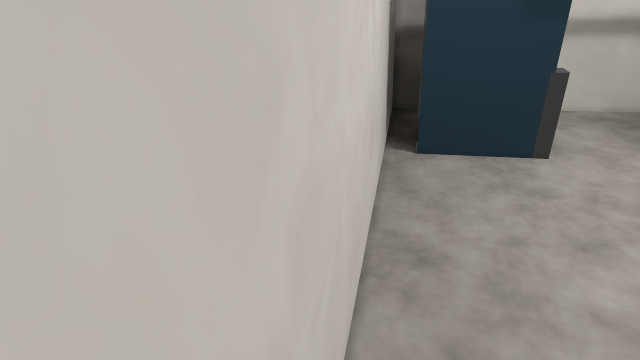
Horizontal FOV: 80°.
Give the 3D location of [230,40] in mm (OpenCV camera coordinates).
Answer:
(-80, -124, 339)

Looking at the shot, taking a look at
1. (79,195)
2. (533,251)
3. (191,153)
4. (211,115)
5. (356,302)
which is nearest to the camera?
(79,195)

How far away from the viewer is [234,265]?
375mm

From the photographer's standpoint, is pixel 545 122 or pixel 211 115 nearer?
pixel 211 115

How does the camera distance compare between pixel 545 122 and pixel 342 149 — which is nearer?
pixel 342 149

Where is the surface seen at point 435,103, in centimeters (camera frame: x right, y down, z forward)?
(74.1, -49.1, 244.4)

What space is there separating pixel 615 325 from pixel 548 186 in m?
1.005

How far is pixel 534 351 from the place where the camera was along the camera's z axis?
3.997 ft

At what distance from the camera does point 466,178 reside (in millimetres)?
2273

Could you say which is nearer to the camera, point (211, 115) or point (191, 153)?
point (191, 153)

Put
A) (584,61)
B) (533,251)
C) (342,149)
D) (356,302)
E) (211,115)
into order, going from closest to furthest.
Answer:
(211,115) < (342,149) < (356,302) < (533,251) < (584,61)

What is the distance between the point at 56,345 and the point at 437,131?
8.340ft

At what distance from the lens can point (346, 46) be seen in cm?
93.2

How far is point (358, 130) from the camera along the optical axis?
1252 mm

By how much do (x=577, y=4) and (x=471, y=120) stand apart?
1.450 m

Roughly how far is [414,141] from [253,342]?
2556mm

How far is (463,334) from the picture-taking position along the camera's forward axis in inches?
50.77

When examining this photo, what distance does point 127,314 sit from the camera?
23.0 centimetres

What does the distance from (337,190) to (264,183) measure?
0.496m

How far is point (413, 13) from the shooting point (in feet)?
10.419

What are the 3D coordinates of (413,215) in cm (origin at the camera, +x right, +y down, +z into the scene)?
(47.8, 18.2, 194.9)

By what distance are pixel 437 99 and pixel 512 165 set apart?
24.64 inches

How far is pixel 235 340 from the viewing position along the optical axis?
38.7 cm
